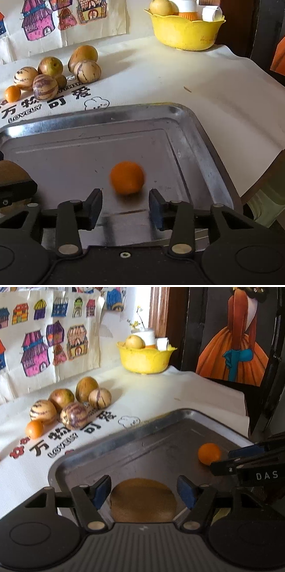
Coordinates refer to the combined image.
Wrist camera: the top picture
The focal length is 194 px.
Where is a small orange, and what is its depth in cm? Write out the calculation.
Location: (127, 177)
Edge pixels: (124, 160), (130, 195)
Apparent size = √((130 - 124)² + (195 - 160)²) = 36 px
Real size ≈ 3.4 cm
Distance = focal length · real size / apparent size = 194 · 3.4 / 36 = 18.3 cm
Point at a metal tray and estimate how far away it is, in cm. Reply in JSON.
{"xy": [187, 124], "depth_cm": 24.5}
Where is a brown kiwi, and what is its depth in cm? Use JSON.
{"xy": [3, 173], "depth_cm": 16.1}
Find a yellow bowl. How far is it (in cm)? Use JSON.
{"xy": [185, 31], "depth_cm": 37.2}
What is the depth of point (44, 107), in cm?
30.8
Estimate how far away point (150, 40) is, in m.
0.493
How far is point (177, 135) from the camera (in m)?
0.244
